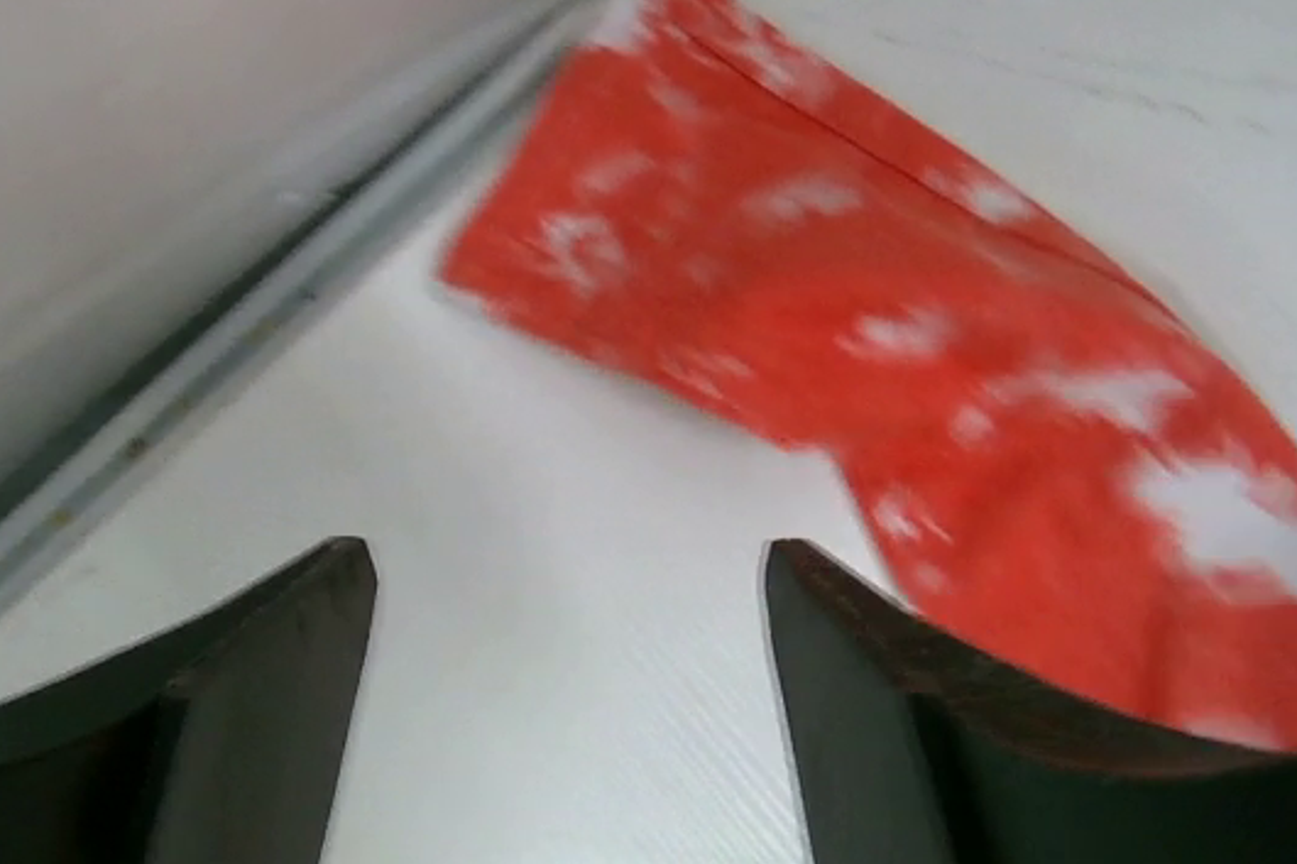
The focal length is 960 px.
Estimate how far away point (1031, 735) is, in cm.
7.3
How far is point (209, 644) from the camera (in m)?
0.099
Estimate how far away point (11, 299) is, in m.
0.299
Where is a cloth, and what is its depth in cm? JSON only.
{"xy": [718, 219], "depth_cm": 31.9}
